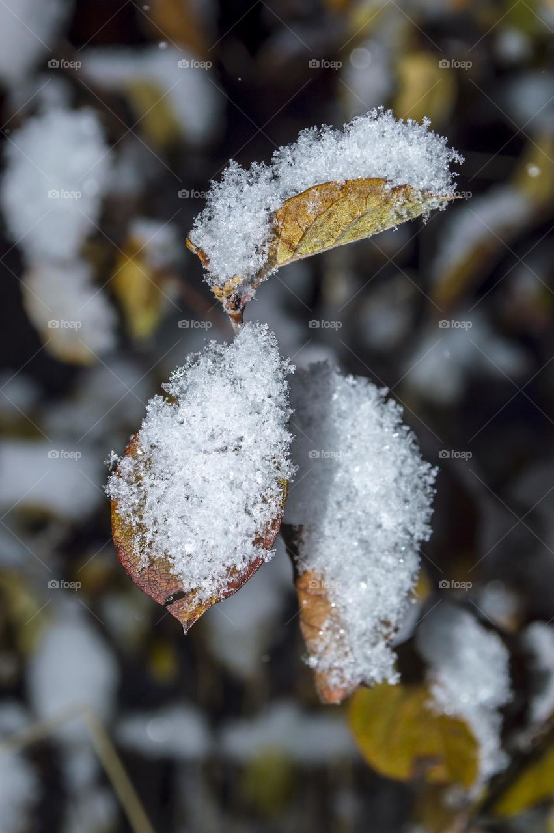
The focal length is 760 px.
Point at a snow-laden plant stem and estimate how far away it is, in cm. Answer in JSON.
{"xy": [253, 413], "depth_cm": 8.2}
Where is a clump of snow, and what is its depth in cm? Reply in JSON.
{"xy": [358, 518], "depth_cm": 10.0}
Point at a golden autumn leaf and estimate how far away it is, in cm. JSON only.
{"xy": [329, 225], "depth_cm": 7.9}
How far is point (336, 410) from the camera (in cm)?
9.8
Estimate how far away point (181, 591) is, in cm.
7.9
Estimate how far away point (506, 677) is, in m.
0.132
